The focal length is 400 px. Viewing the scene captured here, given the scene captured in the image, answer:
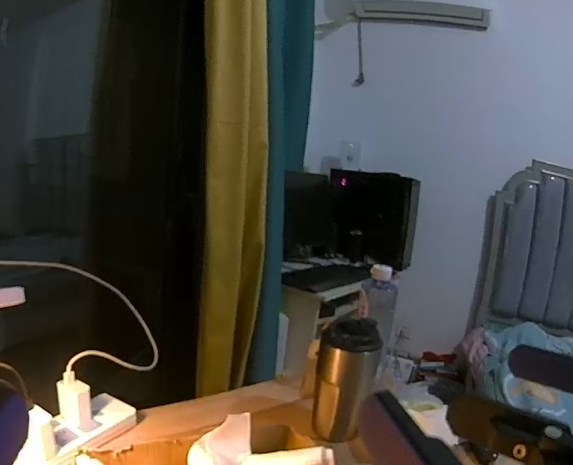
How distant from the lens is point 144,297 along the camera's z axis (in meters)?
1.131

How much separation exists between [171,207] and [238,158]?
267 millimetres

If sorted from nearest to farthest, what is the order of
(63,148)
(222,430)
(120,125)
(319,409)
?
(222,430) → (319,409) → (63,148) → (120,125)

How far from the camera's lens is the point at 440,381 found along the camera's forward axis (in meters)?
1.955

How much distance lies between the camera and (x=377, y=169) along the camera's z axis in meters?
2.198

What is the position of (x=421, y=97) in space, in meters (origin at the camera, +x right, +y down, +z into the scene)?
(0.786, -0.759, 2.088)

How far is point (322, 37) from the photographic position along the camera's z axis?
2.253 m

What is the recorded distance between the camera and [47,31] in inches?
30.68

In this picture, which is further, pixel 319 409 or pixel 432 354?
pixel 432 354

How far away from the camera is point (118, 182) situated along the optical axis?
1026 millimetres

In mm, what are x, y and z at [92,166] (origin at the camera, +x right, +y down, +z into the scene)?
(-492, -183, 944)

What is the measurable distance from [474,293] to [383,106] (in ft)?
3.711

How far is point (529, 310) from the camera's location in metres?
1.896

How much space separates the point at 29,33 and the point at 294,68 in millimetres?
1152

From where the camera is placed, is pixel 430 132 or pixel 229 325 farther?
pixel 430 132

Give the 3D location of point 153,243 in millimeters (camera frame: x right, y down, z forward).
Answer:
(-393, 31, 1151)

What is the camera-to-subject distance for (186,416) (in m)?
0.552

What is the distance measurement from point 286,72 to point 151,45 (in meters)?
0.706

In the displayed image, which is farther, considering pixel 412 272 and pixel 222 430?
pixel 412 272

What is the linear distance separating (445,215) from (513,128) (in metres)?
0.649

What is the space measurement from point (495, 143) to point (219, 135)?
5.443 ft

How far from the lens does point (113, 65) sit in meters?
0.981

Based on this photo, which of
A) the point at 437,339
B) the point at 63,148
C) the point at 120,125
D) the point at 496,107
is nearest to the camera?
the point at 63,148
